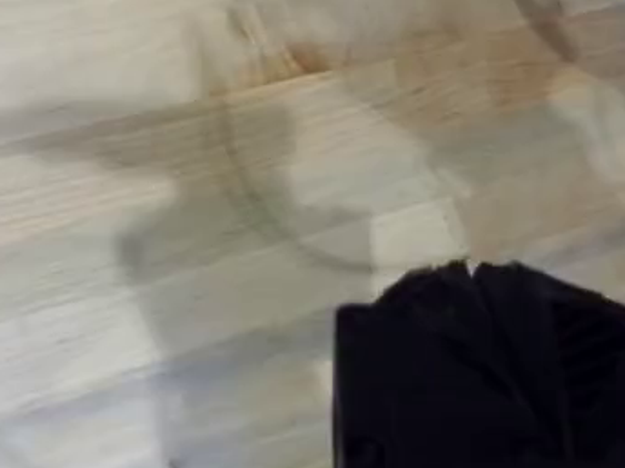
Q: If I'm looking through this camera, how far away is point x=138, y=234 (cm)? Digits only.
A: 37.1
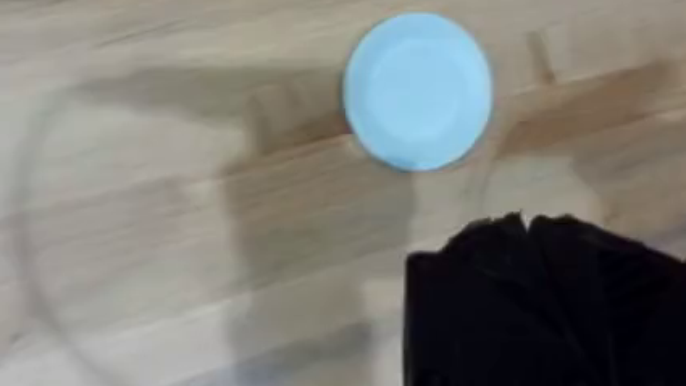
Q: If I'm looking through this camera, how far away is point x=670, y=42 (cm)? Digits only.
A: 47.9
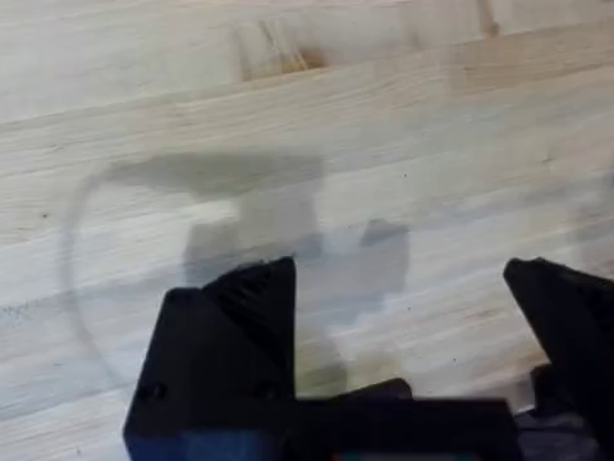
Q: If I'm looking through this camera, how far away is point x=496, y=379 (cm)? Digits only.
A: 45.7
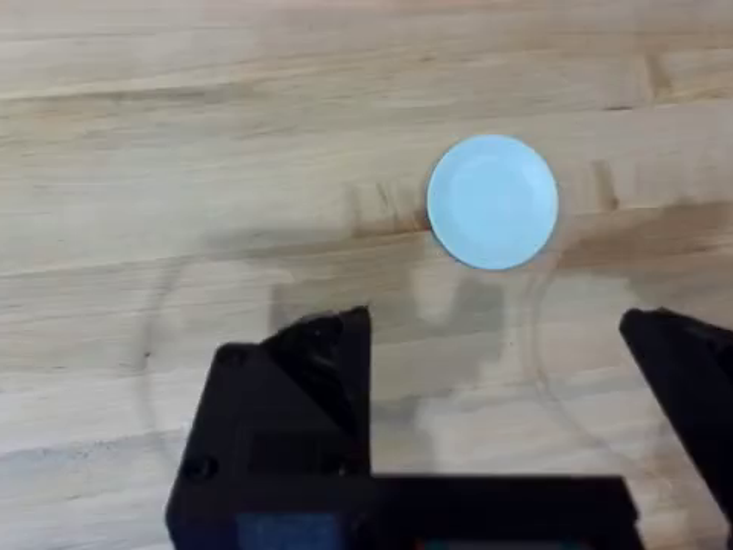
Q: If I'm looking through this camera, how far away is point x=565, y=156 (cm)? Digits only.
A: 48.8
